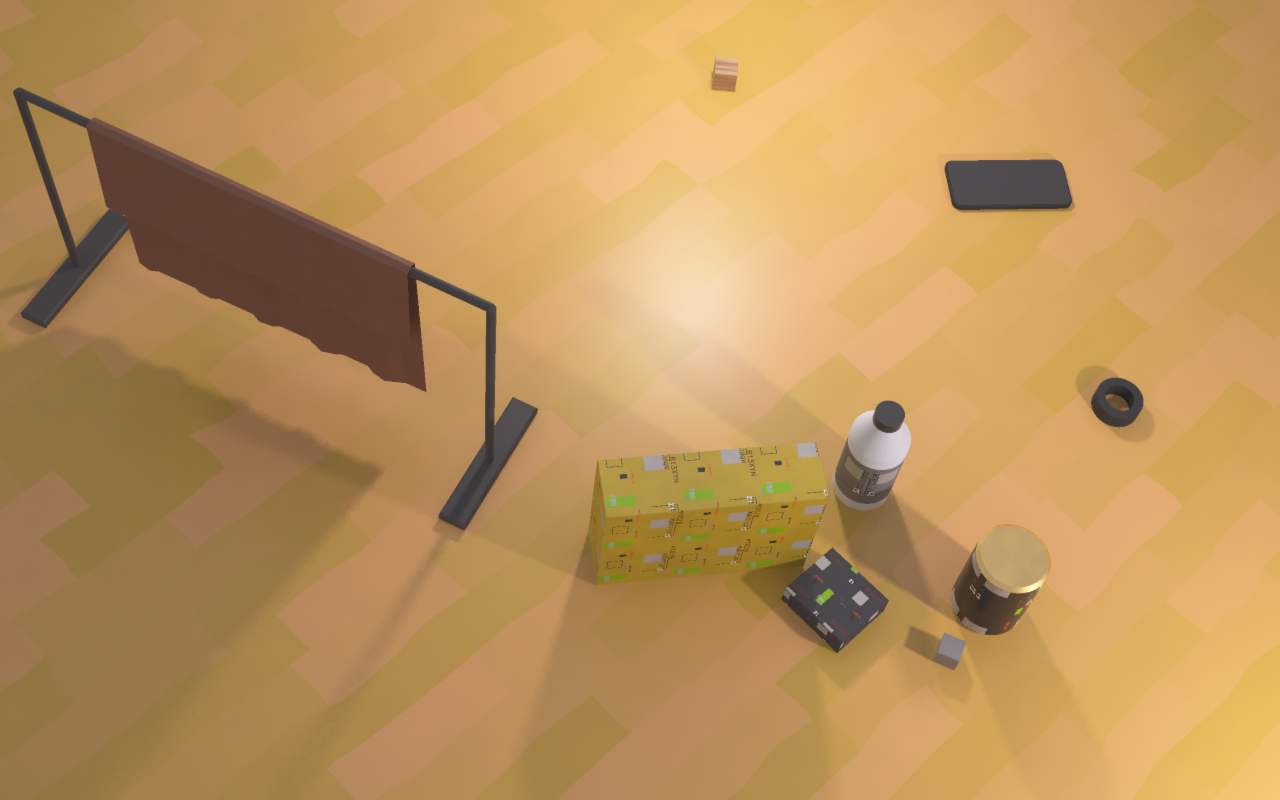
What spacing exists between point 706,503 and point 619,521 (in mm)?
84

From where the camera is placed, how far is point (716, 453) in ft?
5.387

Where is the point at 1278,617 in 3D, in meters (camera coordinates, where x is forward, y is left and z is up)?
(1.768, -0.660, -0.225)

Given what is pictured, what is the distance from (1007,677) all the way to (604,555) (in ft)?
1.388

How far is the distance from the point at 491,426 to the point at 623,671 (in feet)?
0.904

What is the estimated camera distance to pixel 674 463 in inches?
64.27

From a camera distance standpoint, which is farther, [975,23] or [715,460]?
[975,23]

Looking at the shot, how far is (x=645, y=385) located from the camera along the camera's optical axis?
1851 mm

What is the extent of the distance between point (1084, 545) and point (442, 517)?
26.37 inches

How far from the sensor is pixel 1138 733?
5.538ft

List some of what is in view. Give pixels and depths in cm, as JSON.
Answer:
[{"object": "phone", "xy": [1007, 184], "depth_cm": 202.8}, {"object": "block", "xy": [725, 73], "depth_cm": 205.6}]

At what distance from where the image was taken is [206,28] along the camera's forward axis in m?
2.062

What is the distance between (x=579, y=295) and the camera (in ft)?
6.249

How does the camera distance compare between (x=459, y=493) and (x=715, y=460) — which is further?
(x=459, y=493)

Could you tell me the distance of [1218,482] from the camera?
1846 millimetres

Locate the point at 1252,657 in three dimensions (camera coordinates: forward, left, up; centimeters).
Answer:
(174.1, -62.4, -26.2)

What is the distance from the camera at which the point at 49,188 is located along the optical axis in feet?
5.699

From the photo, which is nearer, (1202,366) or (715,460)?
(715,460)
